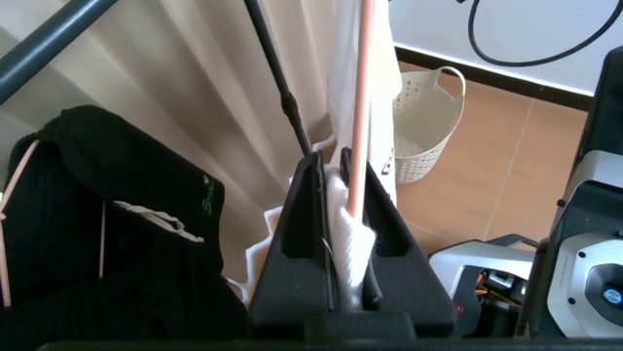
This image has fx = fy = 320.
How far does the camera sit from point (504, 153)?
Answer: 139.4 cm
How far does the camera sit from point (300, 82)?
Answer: 109.0 cm
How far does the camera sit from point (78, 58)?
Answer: 48.8 cm
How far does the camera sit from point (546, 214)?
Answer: 125.1 cm
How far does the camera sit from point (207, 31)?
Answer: 66.4 cm
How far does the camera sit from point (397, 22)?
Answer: 153.2 cm
